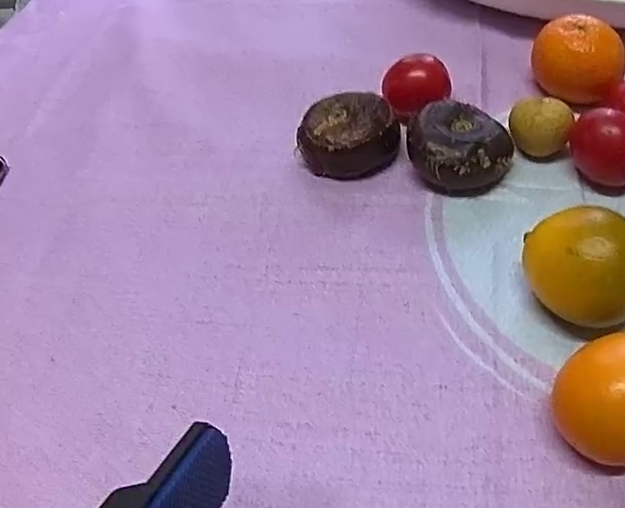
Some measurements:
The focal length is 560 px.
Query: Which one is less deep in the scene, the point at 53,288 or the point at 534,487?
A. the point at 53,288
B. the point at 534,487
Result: B
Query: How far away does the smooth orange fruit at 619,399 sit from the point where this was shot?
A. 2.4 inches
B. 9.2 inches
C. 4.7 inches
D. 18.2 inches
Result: C
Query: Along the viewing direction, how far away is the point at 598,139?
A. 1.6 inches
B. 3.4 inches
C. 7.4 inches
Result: C
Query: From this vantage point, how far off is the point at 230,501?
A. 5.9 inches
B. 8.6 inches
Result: A
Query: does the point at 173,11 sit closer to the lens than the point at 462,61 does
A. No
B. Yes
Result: A
